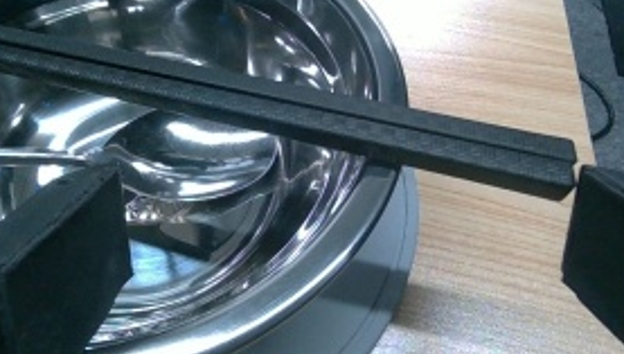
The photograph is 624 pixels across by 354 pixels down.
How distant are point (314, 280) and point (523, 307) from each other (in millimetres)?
82

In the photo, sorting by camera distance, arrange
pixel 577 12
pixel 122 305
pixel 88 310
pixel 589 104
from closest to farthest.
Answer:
pixel 88 310, pixel 122 305, pixel 589 104, pixel 577 12

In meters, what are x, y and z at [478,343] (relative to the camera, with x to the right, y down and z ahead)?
(0.044, 0.044, 0.133)

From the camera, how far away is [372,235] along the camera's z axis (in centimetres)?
14.3

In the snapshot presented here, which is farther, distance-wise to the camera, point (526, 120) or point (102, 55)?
point (526, 120)

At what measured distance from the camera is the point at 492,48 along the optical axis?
20.1 cm

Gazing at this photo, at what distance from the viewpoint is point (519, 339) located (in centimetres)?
13.4

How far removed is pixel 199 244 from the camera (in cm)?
13.6

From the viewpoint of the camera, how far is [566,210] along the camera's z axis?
0.158m

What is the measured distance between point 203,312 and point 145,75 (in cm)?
4.6

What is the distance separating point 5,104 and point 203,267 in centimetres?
7.4

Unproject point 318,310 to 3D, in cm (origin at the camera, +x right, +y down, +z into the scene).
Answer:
(0.2, 3.5, 12.9)

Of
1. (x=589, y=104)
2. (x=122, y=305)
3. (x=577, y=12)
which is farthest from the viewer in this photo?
(x=577, y=12)

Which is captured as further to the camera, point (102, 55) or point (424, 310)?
point (424, 310)

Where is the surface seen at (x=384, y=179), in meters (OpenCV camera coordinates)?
(0.014, 0.000, 0.098)

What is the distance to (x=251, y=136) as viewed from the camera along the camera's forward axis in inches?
5.57

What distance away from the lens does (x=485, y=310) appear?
138 millimetres

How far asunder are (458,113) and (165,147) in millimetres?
104

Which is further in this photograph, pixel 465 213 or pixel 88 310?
pixel 465 213

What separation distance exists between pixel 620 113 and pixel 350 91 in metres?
1.175

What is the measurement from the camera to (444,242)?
149mm

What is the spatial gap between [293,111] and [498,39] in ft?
0.478

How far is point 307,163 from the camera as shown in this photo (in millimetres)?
132
